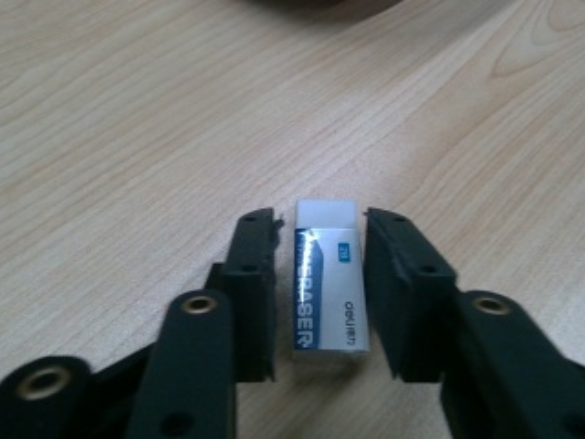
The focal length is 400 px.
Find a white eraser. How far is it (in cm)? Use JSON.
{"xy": [329, 275], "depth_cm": 9.0}
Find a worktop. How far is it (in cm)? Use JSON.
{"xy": [77, 138], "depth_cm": 14.0}
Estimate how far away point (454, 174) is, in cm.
13.2
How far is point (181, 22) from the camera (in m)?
0.176
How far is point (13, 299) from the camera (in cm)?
11.0
